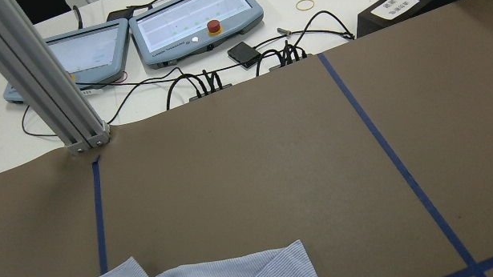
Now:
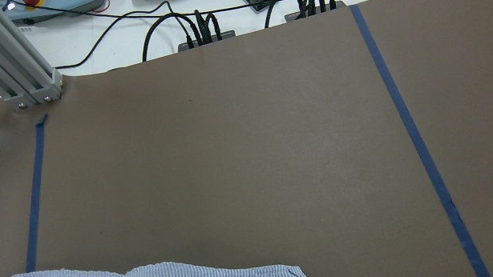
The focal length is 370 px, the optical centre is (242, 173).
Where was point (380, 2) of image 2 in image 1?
[339, 49]
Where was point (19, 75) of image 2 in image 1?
[81, 126]
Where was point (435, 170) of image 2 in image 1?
[393, 153]
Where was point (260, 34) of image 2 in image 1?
[254, 80]
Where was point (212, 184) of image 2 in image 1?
[235, 185]
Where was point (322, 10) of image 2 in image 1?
[297, 60]
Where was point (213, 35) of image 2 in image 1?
[217, 88]
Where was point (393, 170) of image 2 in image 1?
[364, 157]
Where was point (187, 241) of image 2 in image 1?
[222, 226]
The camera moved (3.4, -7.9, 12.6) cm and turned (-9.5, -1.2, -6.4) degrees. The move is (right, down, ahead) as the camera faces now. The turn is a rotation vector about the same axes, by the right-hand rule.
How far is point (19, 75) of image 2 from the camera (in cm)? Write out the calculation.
In image 1: (81, 126)
Lens distortion: small
Corrected for the turn = (81, 126) rotated by (9.5, 1.2, 6.4) degrees = (94, 44)
Shift in x = 94 − 19 = 75 px
Pixels from centre = 94 − 242 = -148 px
Depth = (focal length × move right − pixels from centre × move ahead) ÷ shift = (370 × 3.4 − (-148) × 12.6) ÷ 75 = (1258 − (-1864.8)) ÷ 75 = 3122.8 ÷ 75 = 41.6 cm
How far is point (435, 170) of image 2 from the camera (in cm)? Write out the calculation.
In image 1: (393, 153)
Lens distortion: small
Corrected for the turn = (393, 153) rotated by (9.5, 1.2, 6.4) degrees = (410, 108)
Shift in y = 108 − 170 = -62 px
Pixels from centre = 108 − 173 = -65 px
Depth = (focal length × move down − pixels from centre × move ahead) ÷ shift = (370 × (-7.9) − (-65) × 12.6) ÷ (-62) = (-2923 − (-819)) ÷ (-62) = -2104 ÷ (-62) = 33.9 cm
